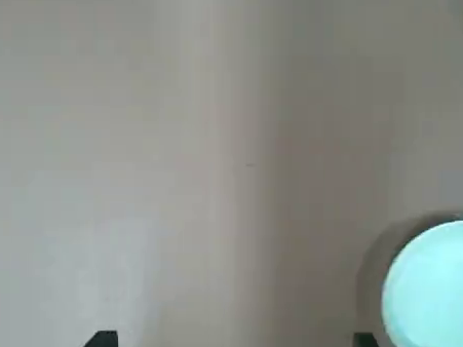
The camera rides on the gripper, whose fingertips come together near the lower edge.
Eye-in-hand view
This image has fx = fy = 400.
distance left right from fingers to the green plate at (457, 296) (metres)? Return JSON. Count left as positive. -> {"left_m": -0.257}
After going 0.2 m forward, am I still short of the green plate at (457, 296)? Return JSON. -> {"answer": true}
